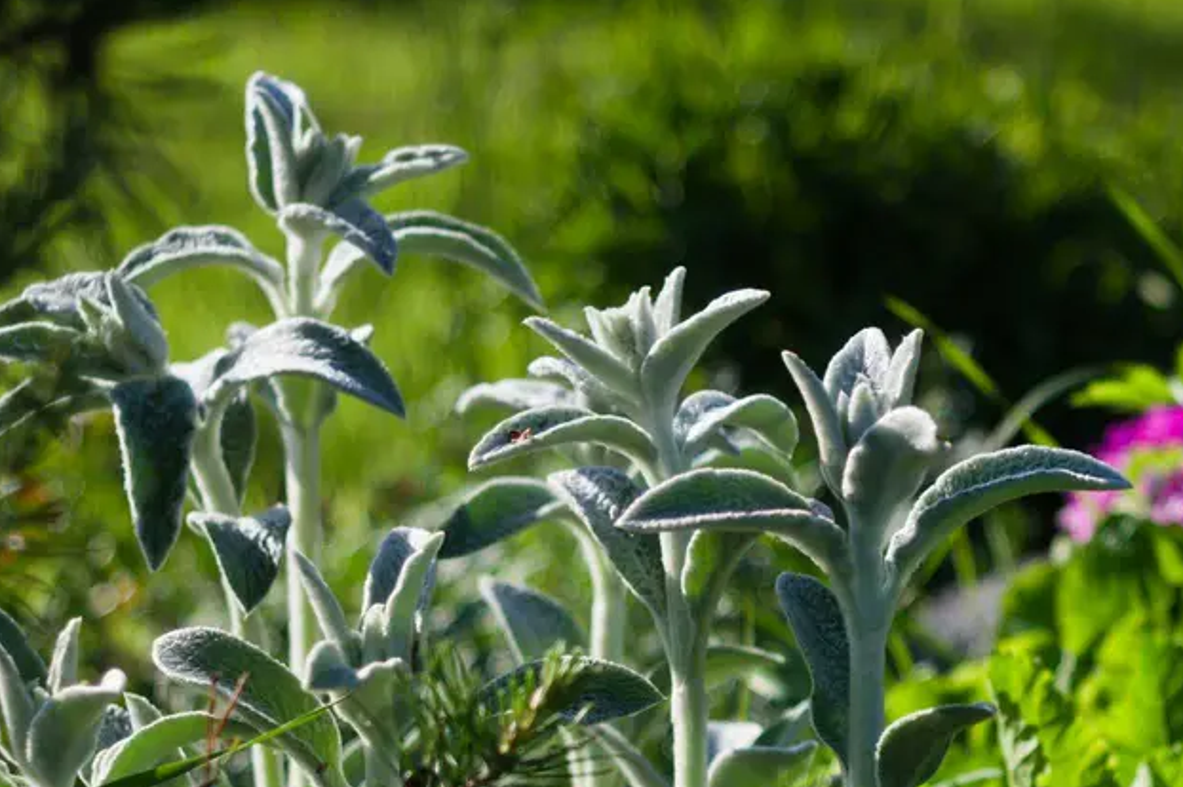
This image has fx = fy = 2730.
Measure how far the silvery fuzzy leaf at 991,493 and point 757,506 are from each other.
7.1 centimetres.
What's the distance from my viewpoint to the silvery fuzzy leaf at 991,493?
78.1 centimetres.
How much is the distance from point 400,559 to point 46,740?
12.2 centimetres.
distance from camera to point 400,559?
83.4 centimetres.
distance from camera to point 46,740?
78.5 centimetres.
Point 757,506 is how far from the camera?
76.2 centimetres.
